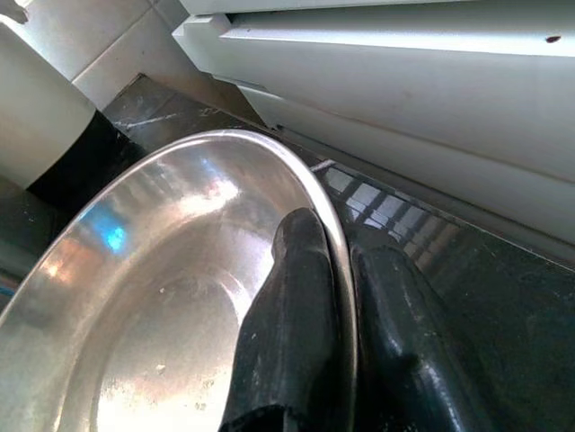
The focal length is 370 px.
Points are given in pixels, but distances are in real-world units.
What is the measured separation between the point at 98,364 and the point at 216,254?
8.4cm

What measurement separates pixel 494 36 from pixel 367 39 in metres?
0.063

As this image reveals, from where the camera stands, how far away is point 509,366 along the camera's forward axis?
10.0 cm

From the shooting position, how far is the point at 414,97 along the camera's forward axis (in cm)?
17.8

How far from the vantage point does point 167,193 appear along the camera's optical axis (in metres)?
0.190

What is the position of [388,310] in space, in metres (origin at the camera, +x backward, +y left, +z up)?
(-0.062, -0.016, -0.017)

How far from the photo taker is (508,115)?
5.64 inches

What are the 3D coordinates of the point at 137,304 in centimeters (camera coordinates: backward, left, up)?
(-18.5, 8.0, -4.8)

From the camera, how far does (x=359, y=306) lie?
0.070 m

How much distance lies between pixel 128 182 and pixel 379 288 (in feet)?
0.535

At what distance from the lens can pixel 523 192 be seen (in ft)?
0.573

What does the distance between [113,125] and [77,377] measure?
31.3 cm

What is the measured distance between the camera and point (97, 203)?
197 mm

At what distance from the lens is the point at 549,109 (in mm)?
127

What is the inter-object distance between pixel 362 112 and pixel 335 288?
17.4cm

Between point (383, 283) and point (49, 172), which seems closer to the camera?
point (383, 283)

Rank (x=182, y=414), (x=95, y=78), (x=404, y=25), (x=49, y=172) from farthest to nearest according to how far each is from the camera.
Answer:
(x=95, y=78)
(x=49, y=172)
(x=404, y=25)
(x=182, y=414)

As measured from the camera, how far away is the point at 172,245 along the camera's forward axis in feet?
0.621

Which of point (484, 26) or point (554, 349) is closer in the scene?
point (554, 349)

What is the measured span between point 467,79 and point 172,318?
159 millimetres

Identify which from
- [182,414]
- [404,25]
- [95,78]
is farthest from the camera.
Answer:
[95,78]

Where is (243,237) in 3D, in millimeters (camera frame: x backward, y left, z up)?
(-156, 21, -11)
